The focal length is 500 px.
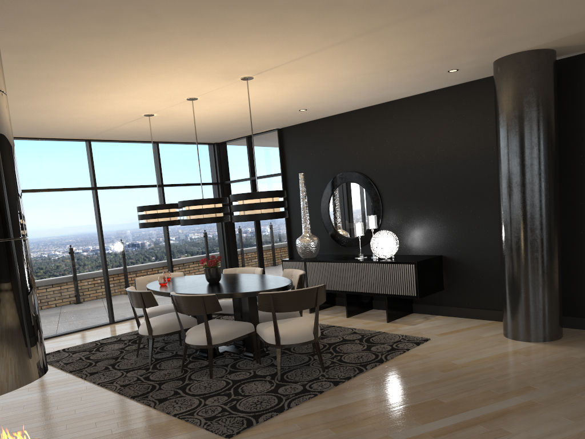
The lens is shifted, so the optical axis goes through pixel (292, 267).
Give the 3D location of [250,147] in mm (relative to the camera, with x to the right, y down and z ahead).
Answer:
(-694, -1994, 8339)

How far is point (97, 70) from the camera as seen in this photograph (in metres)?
4.05

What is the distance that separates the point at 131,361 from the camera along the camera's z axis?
17.8 ft

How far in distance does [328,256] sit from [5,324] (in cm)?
545

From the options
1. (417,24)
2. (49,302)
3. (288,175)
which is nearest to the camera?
(417,24)

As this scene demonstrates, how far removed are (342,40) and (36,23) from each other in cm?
210

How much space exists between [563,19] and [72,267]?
255 inches

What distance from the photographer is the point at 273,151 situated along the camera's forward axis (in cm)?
798

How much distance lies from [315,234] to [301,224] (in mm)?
303

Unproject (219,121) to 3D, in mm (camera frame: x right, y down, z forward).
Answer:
(-981, -1971, 6793)

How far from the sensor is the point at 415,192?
6350 mm

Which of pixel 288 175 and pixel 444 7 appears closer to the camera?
pixel 444 7

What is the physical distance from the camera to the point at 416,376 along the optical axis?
4.28 metres

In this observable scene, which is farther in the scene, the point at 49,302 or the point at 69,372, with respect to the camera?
the point at 49,302

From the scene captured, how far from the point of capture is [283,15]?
3.25 metres

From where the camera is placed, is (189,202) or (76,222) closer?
(189,202)

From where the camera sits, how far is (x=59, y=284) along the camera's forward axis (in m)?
7.10

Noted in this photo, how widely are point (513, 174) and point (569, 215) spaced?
876mm

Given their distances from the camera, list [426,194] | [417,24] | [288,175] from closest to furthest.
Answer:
[417,24] < [426,194] < [288,175]

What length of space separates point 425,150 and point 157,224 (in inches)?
131

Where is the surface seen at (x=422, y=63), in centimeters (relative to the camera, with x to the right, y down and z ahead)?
(122, -191, 473)

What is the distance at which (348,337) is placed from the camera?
18.4ft

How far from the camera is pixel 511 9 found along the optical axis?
138 inches
